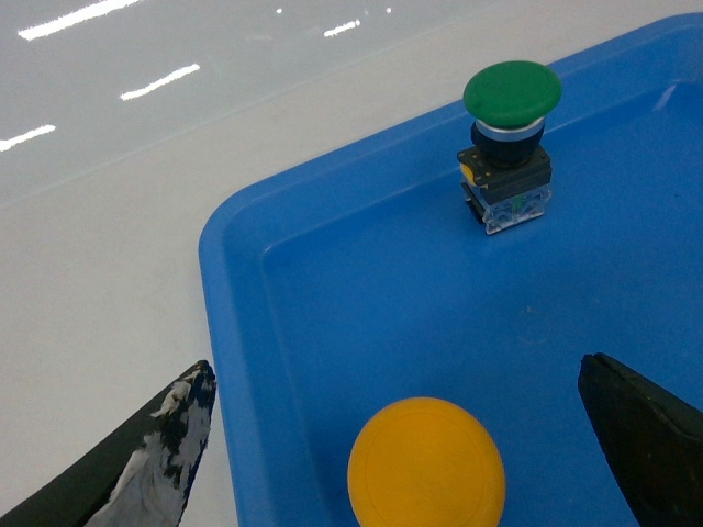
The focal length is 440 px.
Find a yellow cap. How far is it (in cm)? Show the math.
Location: (425, 466)
Edge pixels: (349, 462), (501, 462)
Span in the image = 501 − 349 = 152 px
True span ≈ 3.7 cm
Distance from the camera = focal length × true span / span in the image = 440 × 3.7 / 152 = 10.7 cm
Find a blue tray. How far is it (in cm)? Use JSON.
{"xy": [359, 291], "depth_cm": 23.4}
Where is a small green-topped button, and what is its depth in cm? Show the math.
Location: (509, 93)
Edge pixels: (463, 99), (560, 89)
Span in the image = √((560 − 463)² + (99 − 89)²) = 98 px
True span ≈ 3.9 cm
Distance from the camera = focal length × true span / span in the image = 440 × 3.9 / 98 = 17.5 cm
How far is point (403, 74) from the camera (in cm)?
34.7
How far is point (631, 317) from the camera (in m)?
0.197
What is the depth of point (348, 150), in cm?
25.3
